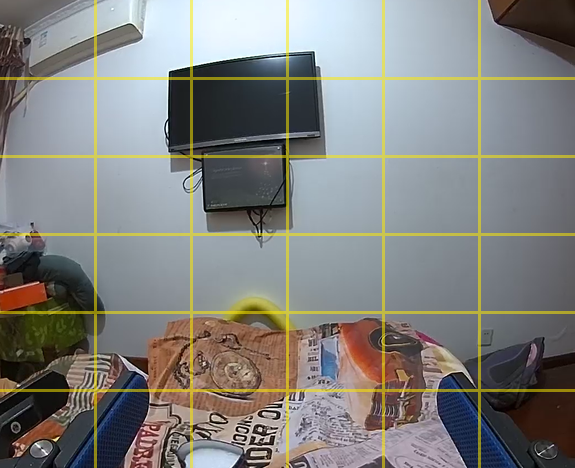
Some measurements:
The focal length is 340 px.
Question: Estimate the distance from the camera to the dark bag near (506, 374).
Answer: 125 cm

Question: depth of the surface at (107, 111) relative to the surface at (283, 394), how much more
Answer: 93 cm

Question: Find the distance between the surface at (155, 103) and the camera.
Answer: 164 cm

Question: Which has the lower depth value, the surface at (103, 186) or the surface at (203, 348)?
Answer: the surface at (203, 348)

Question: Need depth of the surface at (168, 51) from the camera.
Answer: 161 cm

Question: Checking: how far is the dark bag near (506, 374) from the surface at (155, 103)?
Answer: 220 cm

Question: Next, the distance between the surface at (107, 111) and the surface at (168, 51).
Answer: 47 cm

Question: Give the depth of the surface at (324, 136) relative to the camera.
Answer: 158 cm

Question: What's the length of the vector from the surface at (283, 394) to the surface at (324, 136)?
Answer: 120 cm

